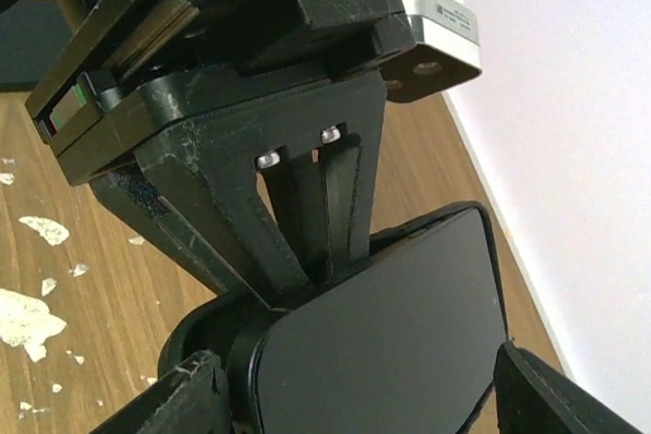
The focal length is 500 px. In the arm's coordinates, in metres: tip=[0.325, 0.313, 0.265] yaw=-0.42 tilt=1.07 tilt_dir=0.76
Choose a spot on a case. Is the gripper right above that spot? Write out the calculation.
Case: at (201, 338)
Going straight down, the gripper lands at: (316, 388)
Error right in the picture ≈ -0.023 m
Error up in the picture ≈ 0.010 m
Picture right, in the arm's axes = (cos(yaw), sin(yaw)) = (cos(-0.42), sin(-0.42)) = (0.913, -0.408)
Picture up, in the arm's axes = (-sin(yaw), cos(yaw)) = (0.408, 0.913)
Move = error right × picture right + error up × picture up = -0.023 × (0.913, -0.408) + 0.010 × (0.408, 0.913) = (-0.017, 0.019) m
Target = tip + move = (0.325, 0.313) + (-0.017, 0.019) = (0.308, 0.332) m
Distance to move = √((-0.017)² + 0.019²) = 0.025 m
Lined up (within 0.02 m)? 0.025 ≥ 0.02, so no
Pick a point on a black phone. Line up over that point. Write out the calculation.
Black phone: at (384, 370)
Going straight down, the gripper lands at: (316, 388)
Error right in the picture ≈ 0.027 m
Error up in the picture ≈ 0.008 m
Picture right, in the arm's axes = (cos(yaw), sin(yaw)) = (cos(-0.42), sin(-0.42)) = (0.913, -0.408)
Picture up, in the arm's axes = (-sin(yaw), cos(yaw)) = (0.408, 0.913)
Move = error right × picture right + error up × picture up = 0.027 × (0.913, -0.408) + 0.008 × (0.408, 0.913) = (0.028, -0.004) m
Target = tip + move = (0.325, 0.313) + (0.028, -0.004) = (0.353, 0.309) m
Distance to move = √(0.028² + (-0.004)²) = 0.028 m
Lined up before moving (within 0.02 m)? 0.028 ≥ 0.02, so no
